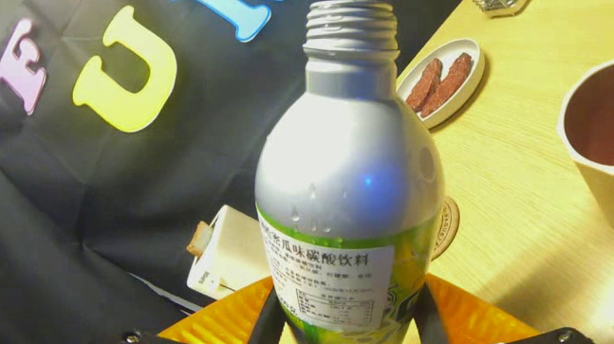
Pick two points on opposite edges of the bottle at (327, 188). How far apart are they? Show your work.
Real span ≈ 5.4 cm
Edges: (255, 188), (442, 188)
Span in the image = 442 − 255 = 187 px
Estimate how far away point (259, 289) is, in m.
0.12
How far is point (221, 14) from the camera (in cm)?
61.6
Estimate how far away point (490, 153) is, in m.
0.34
